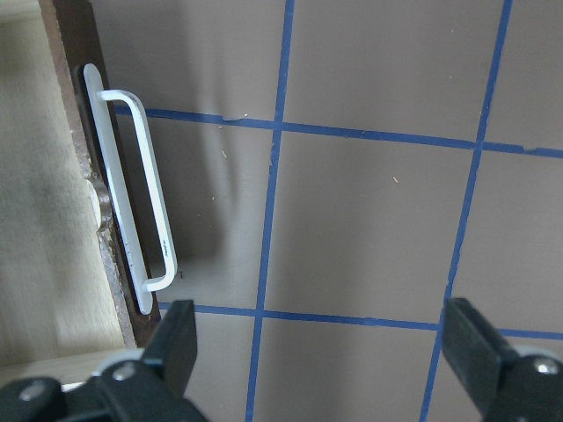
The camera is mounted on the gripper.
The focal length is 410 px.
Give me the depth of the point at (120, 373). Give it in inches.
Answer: Roughly 3.9 in from the viewpoint.
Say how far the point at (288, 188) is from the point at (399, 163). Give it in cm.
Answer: Roughly 13.6 cm.
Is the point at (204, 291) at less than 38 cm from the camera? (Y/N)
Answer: N
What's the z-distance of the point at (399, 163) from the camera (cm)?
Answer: About 48.8 cm.
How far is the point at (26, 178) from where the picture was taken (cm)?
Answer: I'd estimate 41.9 cm.
